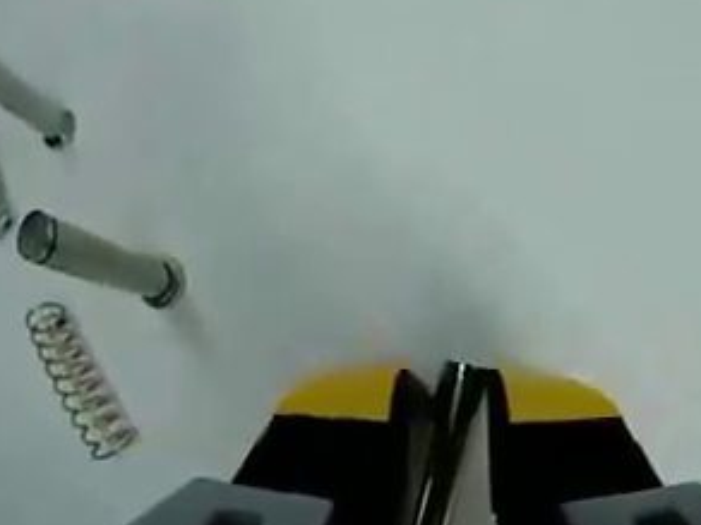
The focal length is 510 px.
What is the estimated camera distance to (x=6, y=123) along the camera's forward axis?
186 mm

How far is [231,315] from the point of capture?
0.478 ft

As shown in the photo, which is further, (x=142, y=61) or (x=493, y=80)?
(x=142, y=61)

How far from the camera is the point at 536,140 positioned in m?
0.138

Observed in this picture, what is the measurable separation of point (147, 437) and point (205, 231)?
6.8cm

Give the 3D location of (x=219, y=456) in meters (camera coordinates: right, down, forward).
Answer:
(-0.039, 0.058, 0.138)

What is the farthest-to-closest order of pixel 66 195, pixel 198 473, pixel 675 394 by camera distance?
pixel 66 195, pixel 198 473, pixel 675 394

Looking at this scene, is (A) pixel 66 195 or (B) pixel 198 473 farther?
(A) pixel 66 195

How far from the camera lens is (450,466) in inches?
5.02

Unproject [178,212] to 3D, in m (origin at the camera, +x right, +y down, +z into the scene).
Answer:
(-0.055, -0.014, 0.157)

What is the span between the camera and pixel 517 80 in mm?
143

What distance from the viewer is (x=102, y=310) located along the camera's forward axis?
15.5 centimetres

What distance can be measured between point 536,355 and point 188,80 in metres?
0.145

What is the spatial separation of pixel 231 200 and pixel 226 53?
5.6 centimetres

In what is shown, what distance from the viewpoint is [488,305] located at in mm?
132

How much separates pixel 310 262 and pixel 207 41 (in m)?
0.093

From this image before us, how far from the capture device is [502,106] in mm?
142

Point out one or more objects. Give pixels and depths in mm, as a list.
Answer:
- short grey metal pin (435,483): 127 mm
